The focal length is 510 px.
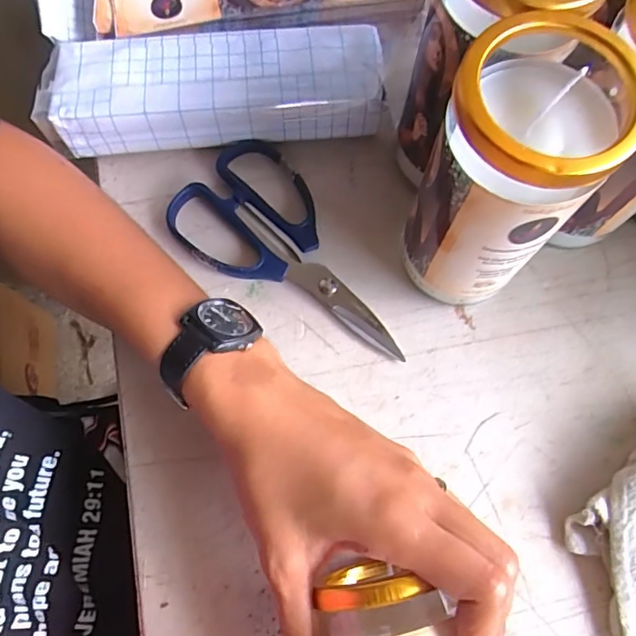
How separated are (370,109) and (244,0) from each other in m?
0.114

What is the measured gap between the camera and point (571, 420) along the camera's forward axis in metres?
0.289

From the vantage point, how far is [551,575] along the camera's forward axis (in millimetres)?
262

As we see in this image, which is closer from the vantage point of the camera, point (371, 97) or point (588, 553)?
point (588, 553)

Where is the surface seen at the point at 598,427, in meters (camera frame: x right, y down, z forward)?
(0.159, 0.062, 0.287)

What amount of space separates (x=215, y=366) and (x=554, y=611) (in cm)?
21.3

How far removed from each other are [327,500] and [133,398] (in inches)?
5.55

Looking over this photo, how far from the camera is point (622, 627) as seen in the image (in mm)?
248

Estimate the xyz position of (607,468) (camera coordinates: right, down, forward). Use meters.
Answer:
(0.159, 0.083, 0.278)

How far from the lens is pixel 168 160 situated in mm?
341

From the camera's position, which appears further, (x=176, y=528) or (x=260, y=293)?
(x=260, y=293)

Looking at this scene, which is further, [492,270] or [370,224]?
[370,224]

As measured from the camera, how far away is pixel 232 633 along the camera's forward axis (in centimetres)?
25.0

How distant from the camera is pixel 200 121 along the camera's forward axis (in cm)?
31.5

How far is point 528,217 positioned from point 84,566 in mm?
322

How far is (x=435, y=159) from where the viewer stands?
0.228 metres

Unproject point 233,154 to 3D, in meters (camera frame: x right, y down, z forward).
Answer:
(-0.056, -0.107, 0.341)

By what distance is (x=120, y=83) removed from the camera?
315 millimetres

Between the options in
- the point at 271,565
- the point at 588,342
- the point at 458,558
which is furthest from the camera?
the point at 588,342

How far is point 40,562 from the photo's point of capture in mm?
276

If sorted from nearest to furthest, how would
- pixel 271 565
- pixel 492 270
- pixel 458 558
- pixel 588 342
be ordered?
pixel 458 558 < pixel 271 565 < pixel 492 270 < pixel 588 342

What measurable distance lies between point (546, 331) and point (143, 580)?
26.4 cm

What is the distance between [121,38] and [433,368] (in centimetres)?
28.1
